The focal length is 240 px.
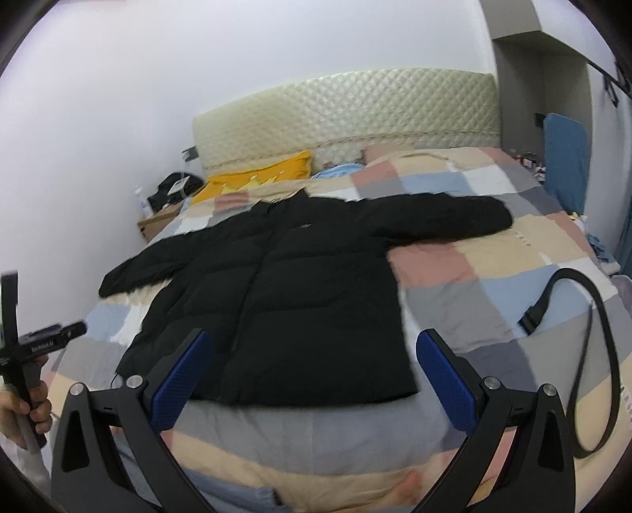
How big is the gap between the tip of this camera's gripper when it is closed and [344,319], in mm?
260

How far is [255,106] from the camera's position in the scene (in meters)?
1.11

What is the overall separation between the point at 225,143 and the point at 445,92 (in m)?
1.25

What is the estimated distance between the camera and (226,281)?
53.0 cm

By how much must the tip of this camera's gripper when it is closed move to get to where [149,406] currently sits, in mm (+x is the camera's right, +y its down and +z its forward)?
(-54, 10, -75)

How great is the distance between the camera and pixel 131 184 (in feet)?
4.10

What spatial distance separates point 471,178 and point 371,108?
1.982 feet

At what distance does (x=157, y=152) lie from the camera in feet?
4.72

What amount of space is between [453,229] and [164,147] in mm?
1857

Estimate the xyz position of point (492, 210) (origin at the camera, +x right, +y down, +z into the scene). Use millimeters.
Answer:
(505, -140, 543)

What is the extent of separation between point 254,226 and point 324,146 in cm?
71.0

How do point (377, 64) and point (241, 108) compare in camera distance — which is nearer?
point (377, 64)

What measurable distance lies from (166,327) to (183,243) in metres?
0.33

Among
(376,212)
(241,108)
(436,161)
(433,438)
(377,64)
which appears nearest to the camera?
(433,438)

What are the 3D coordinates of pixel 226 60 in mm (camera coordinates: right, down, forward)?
(-513, -1182, 1000)

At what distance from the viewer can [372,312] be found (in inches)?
14.96

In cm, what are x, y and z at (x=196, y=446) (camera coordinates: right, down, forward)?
(-18.1, 28.8, 26.1)

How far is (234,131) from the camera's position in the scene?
3.947ft

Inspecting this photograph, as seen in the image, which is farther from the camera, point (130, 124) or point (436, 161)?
point (130, 124)

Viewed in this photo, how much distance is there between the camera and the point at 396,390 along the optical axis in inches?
10.44

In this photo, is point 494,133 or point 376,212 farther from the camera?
point 494,133

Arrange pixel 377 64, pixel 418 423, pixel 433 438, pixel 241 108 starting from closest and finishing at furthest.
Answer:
pixel 433 438 < pixel 418 423 < pixel 377 64 < pixel 241 108

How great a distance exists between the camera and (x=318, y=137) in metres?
1.16

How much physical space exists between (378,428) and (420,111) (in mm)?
1278

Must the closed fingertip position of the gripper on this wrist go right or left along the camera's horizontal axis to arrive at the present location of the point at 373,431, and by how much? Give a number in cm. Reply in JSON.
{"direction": "right", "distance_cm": 7.7}

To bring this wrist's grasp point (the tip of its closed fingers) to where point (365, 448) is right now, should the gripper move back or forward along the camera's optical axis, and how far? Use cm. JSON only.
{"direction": "forward", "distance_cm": 11.1}

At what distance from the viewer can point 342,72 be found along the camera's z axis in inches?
39.03
